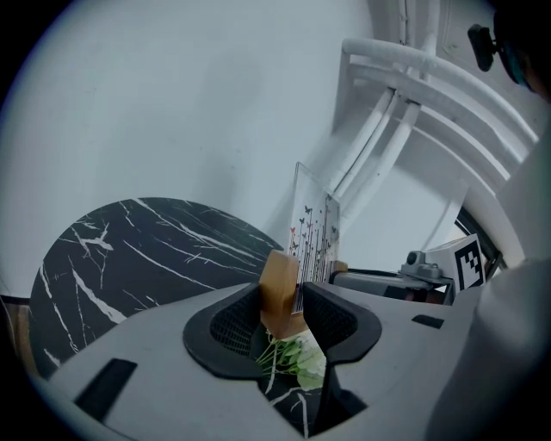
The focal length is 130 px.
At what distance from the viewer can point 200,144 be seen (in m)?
0.40

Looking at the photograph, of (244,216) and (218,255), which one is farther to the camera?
(244,216)

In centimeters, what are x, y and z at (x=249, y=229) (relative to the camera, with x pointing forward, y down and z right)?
(60.5, 4.6, -13.2)

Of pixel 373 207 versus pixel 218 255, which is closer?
pixel 218 255

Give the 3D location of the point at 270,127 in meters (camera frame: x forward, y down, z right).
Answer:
(0.545, -0.443, -0.031)

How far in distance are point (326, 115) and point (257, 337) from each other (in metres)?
1.15

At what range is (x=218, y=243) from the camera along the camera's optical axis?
404mm

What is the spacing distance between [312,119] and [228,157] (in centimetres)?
57.0

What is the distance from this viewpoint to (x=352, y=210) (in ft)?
2.09

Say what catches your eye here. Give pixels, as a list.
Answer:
- panel (315, 232)

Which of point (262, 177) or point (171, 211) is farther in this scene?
point (262, 177)

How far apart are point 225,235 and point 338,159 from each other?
0.87 m

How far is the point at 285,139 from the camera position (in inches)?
25.69

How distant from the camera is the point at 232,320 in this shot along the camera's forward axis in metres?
0.07

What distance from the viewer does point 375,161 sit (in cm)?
59.2

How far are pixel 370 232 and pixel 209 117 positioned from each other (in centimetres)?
97.6

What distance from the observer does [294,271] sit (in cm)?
10.0

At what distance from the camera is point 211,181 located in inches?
20.49
